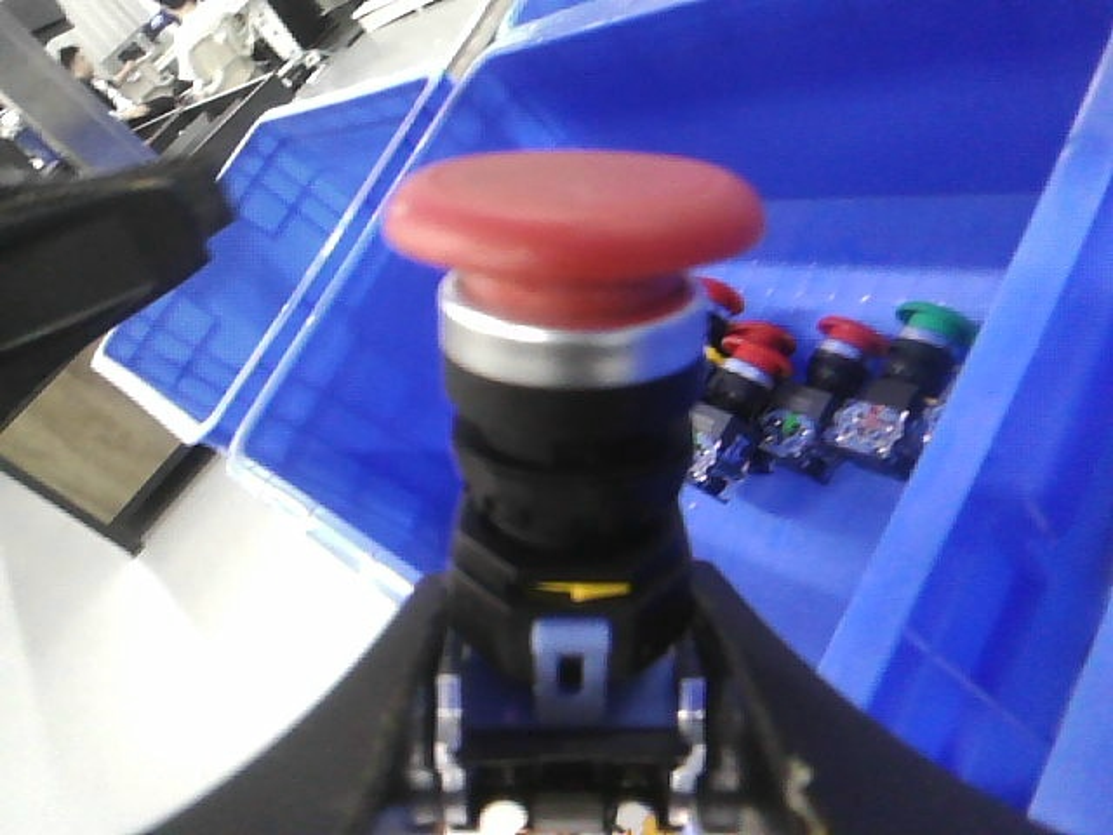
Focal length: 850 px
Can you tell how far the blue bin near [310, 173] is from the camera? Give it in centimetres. Approx. 94.8 centimetres
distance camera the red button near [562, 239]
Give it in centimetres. Approx. 7.5 centimetres
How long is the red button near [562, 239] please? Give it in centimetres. Approx. 3.5 centimetres
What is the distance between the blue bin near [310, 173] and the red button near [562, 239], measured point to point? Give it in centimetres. Approx. 94.3 centimetres
